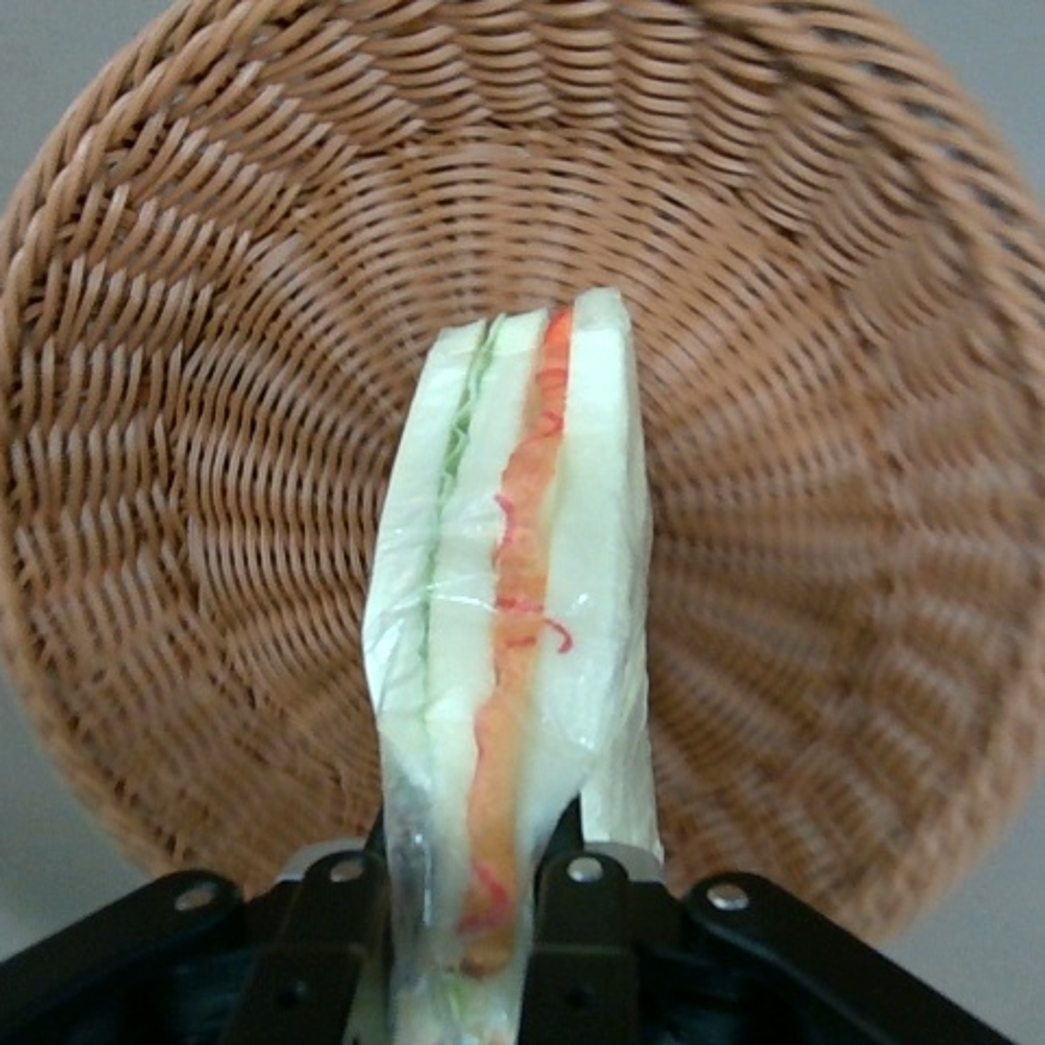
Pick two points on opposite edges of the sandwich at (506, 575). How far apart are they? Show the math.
True size ≈ 12.7 cm
Edge pixels: (500, 319), (518, 998)
Apparent size = √((518 − 500)² + (998 − 319)²) = 679 px
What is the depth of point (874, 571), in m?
0.243
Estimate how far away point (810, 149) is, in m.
0.197
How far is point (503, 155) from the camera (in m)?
0.230
